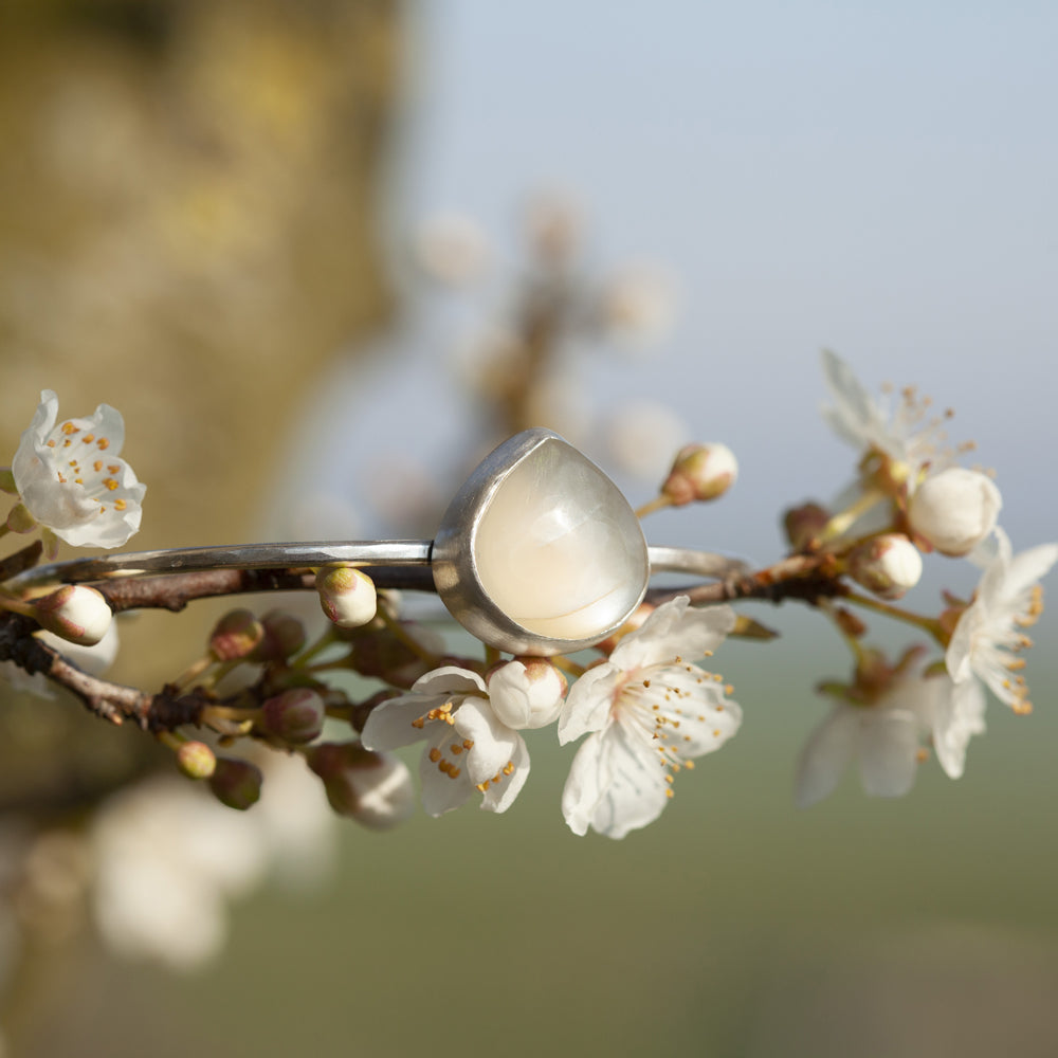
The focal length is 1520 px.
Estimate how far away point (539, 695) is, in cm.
12.1
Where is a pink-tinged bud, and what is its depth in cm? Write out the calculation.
Pixel: (364, 783)
Edges: (310, 749), (411, 813)
Size in the image = √((411 - 310)² + (813 - 749)²) = 120 px
Physical size ≈ 1.1 cm
Depth = focal length · physical size / size in the image = 1520 · 1.1 / 120 = 13.9 cm
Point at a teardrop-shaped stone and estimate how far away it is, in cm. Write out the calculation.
Pixel: (561, 546)
Edges: (531, 453), (588, 639)
Size in the image = √((588 - 531)² + (639 - 453)²) = 195 px
Physical size ≈ 1.6 cm
Depth = focal length · physical size / size in the image = 1520 · 1.6 / 195 = 12.5 cm
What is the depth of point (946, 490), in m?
0.134
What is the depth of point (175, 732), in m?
0.130
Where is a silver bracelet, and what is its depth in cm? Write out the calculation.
Pixel: (484, 551)
Edges: (7, 583), (737, 562)
Size in the image = √((737 - 7)² + (583 - 562)²) = 730 px
Physical size ≈ 5.9 cm
Depth = focal length · physical size / size in the image = 1520 · 5.9 / 730 = 12.3 cm
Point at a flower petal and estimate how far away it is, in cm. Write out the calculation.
Pixel: (674, 635)
Edges: (610, 657), (733, 614)
Size in the image = √((733 - 610)² + (657 - 614)²) = 130 px
Physical size ≈ 1.1 cm
Depth = focal length · physical size / size in the image = 1520 · 1.1 / 130 = 12.9 cm
